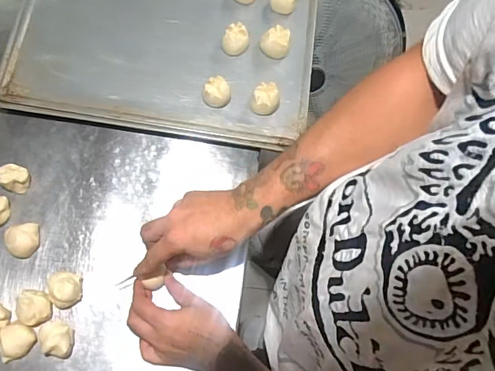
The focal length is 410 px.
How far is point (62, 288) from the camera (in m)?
0.521
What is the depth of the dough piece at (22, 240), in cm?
55.4
